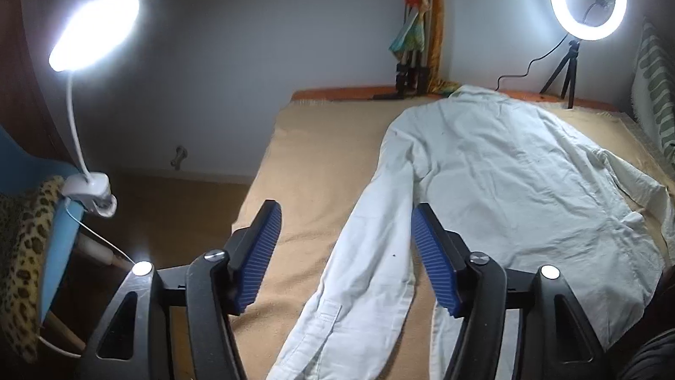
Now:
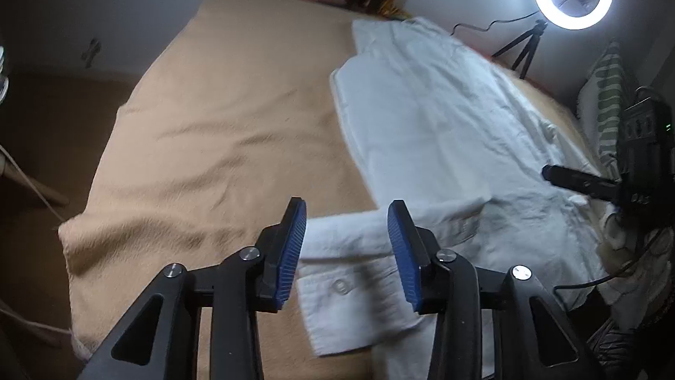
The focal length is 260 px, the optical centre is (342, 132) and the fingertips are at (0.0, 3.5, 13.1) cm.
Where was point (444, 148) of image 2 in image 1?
[490, 216]
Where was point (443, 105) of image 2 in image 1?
[490, 174]
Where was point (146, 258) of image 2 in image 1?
[272, 326]
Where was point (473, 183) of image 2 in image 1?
[515, 239]
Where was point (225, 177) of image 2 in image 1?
[325, 269]
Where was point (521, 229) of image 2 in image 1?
[564, 268]
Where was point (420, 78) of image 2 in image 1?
[468, 153]
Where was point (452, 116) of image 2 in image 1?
[498, 181]
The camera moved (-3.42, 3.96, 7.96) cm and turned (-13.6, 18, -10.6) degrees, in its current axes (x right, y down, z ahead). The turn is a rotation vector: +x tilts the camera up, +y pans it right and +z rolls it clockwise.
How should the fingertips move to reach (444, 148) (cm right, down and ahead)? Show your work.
Match in image 1: (490, 216)
Lens distortion: too large to triangulate
Depth ≈ 26.0 cm
Right of the camera ≈ 10.7 cm
Down from the camera ≈ 1.7 cm
From the fingertips = (right, down, depth) - fingertips = (10.7, 1.7, 26.0) - (0.0, 3.5, 13.1) = (10.7, -1.8, 12.9) cm
Would the fingertips close on that exact spot? no
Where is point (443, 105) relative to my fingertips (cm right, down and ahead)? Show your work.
Match in image 1: (490, 174)
Lens distortion: too large to triangulate
Depth ≈ 31.8 cm
Right of the camera ≈ 13.1 cm
Down from the camera ≈ -3.5 cm
From the fingertips = (right, down, depth) - fingertips = (13.1, -3.5, 31.8) - (0.0, 3.5, 13.1) = (13.1, -7.0, 18.7) cm
Would the fingertips close on that exact spot? no
